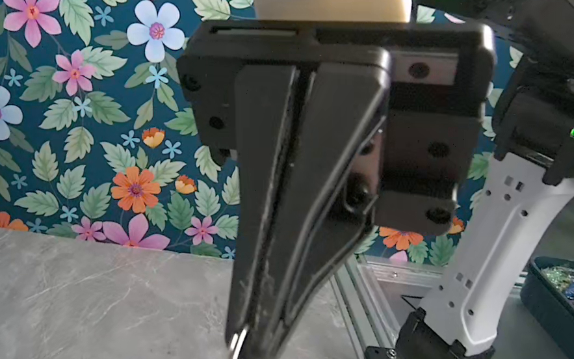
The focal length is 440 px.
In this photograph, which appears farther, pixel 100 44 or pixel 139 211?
pixel 139 211

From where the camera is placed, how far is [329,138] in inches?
5.09

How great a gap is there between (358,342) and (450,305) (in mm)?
223

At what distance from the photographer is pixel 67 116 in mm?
667

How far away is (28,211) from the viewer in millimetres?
728

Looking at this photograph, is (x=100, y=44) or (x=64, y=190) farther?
(x=64, y=190)

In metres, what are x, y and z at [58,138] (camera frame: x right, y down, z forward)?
(-0.388, -0.065, 0.680)

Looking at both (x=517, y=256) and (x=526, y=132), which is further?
(x=517, y=256)

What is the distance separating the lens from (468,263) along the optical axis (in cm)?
49.4

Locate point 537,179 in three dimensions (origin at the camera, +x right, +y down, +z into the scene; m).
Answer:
(0.220, -0.003, 0.448)

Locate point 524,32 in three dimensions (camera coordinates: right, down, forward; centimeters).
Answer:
(13.8, -8.4, 28.9)

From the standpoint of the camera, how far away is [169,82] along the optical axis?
26.62 inches

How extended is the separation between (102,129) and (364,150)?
64.4 cm

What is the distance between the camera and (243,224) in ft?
0.405

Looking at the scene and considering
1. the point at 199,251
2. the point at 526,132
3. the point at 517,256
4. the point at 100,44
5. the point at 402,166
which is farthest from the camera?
the point at 199,251

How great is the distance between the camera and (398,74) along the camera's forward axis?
0.151 metres

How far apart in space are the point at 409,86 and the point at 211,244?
2.351 ft

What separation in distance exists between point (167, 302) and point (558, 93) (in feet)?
1.719

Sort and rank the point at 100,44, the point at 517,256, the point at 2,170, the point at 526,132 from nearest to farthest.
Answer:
the point at 526,132 → the point at 517,256 → the point at 100,44 → the point at 2,170

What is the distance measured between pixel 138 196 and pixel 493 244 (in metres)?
0.544

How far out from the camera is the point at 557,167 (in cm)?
43.7

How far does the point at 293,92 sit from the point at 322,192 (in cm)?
3.3

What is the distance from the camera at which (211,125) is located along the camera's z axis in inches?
6.67
